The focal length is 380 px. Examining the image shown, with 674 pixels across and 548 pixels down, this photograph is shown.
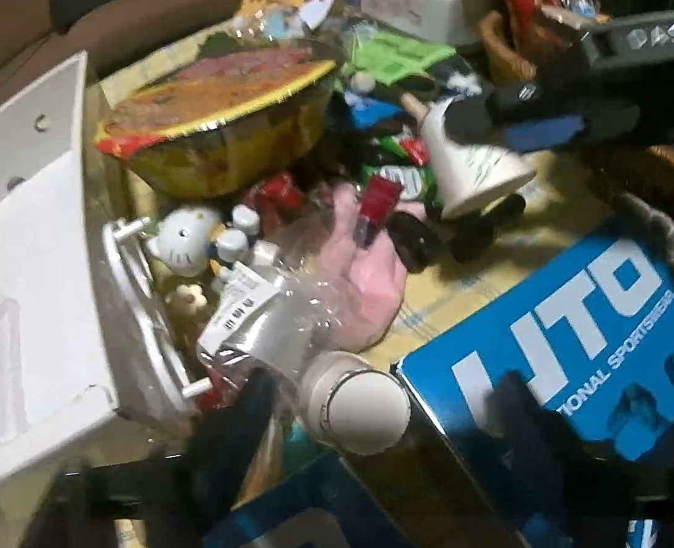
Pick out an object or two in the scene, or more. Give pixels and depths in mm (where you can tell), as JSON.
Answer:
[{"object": "pink cloth", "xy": [365, 274], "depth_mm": 224}, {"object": "crumpled clear bag", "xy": [271, 311]}, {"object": "noodle bowl", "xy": [228, 126], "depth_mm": 160}, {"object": "cup", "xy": [474, 157], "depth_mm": 150}, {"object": "white open box", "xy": [7, 263]}]

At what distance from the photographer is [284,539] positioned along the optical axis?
4.50 inches

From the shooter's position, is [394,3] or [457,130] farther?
[394,3]

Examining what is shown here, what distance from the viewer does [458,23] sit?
1.128 ft

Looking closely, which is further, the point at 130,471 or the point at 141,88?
the point at 141,88

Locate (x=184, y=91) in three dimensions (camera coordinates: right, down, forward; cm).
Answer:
(-10.1, -11.4, 20.8)

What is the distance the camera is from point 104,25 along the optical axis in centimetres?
72.5

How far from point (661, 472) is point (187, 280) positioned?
238 mm

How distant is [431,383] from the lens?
0.142 meters

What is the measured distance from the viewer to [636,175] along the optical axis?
232mm

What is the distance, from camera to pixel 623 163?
0.751ft

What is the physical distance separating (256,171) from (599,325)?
0.190 meters

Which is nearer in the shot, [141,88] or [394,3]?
[141,88]

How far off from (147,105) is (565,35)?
1.068 ft

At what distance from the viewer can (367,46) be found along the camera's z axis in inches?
13.35

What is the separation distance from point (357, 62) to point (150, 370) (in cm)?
32.5

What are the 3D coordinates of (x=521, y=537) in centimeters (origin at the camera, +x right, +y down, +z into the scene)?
(6.4, 9.9, 10.3)

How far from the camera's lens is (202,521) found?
0.217ft
